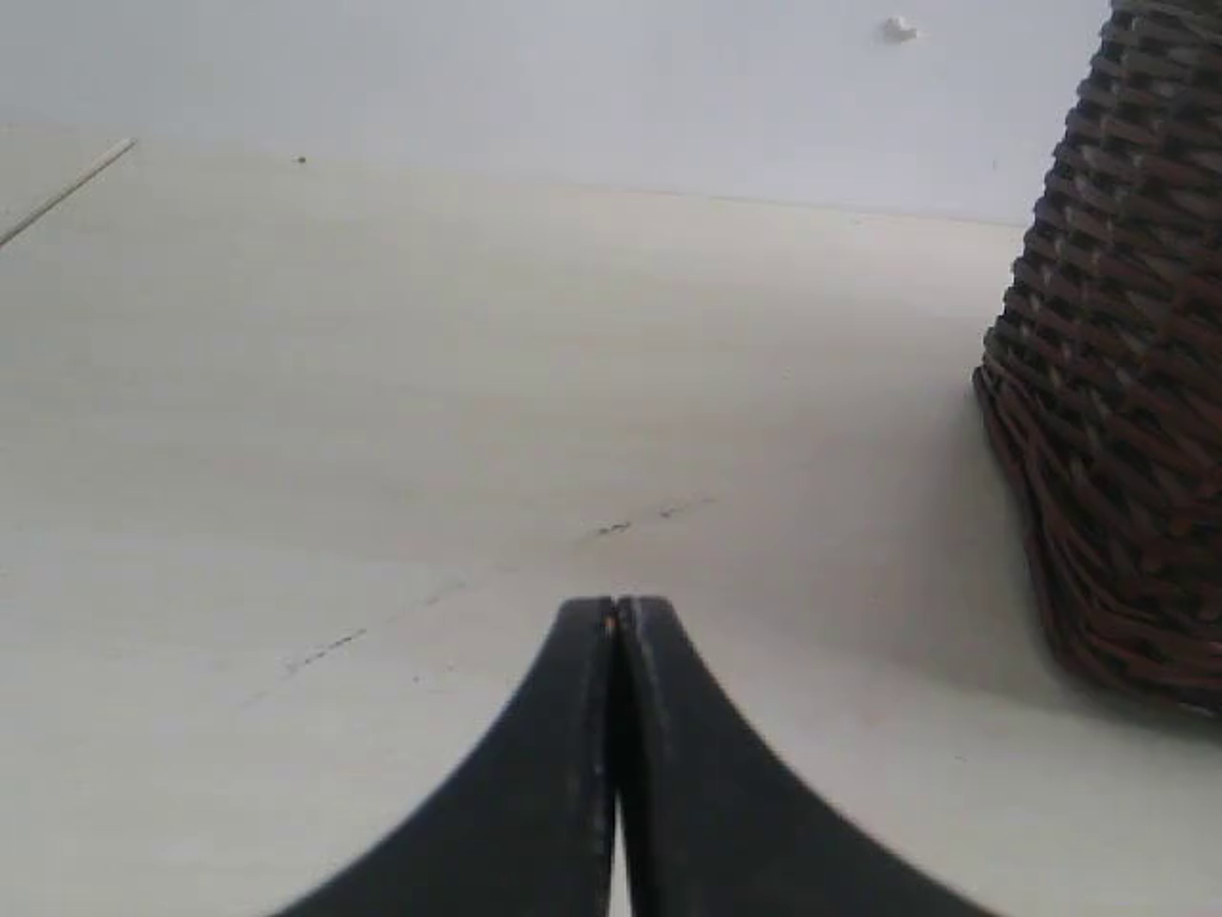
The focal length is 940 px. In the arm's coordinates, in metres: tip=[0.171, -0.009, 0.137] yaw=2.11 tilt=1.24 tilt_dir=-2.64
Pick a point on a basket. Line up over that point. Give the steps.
Basket: at (1127, 365)
Where the gripper would land: below the image
Error right in the image ≈ 0.194 m
Error up in the image ≈ 0.201 m
Image right, in the arm's axes = (cos(yaw), sin(yaw)) = (cos(2.11), sin(2.11)) = (-0.513, 0.858)
Image up, in the arm's axes = (-sin(yaw), cos(yaw)) = (-0.858, -0.513)
Move = error right * image right + error up * image up = 0.194 * (-0.513, 0.858) + 0.201 * (-0.858, -0.513) = (-0.272, 0.063) m
New position = tip + move = (0.171, -0.009) + (-0.272, 0.063) = (-0.101, 0.054) m
Distance to move = sqrt((-0.272)^2 + 0.063^2) = 0.279 m
Lined up before moving (within 0.02 m)? 0.279 >= 0.02, so no
